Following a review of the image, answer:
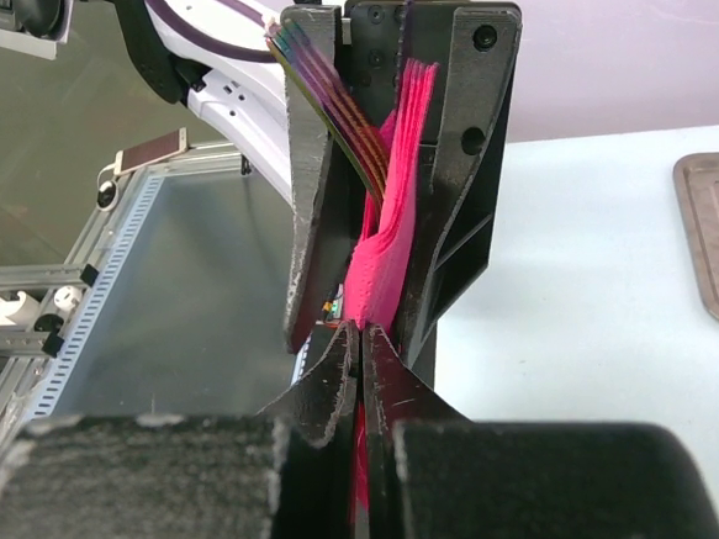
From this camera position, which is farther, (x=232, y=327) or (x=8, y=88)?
(x=8, y=88)

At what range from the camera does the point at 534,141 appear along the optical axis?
0.72 meters

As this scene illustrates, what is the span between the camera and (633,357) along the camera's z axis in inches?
19.85

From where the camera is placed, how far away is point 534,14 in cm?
61.6

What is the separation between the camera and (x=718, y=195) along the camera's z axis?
23.18 inches

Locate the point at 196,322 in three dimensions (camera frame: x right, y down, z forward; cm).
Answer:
(-22.8, 7.4, 67.6)

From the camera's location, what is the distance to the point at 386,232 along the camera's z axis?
5.03 inches

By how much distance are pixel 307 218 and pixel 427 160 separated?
0.152ft

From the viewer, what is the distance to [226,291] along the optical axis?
69.5 centimetres

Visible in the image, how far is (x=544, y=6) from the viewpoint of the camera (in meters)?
0.61

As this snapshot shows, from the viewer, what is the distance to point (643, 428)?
0.112 feet

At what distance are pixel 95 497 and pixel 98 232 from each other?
0.93 metres

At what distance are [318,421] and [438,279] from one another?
121 mm

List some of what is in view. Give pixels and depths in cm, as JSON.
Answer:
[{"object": "pink paper", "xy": [391, 225], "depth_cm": 12.8}]

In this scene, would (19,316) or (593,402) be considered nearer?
(593,402)

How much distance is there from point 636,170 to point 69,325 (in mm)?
849

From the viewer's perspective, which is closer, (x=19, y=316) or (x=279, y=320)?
(x=279, y=320)

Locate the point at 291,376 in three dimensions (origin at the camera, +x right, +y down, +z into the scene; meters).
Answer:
(-0.083, 0.131, 0.588)
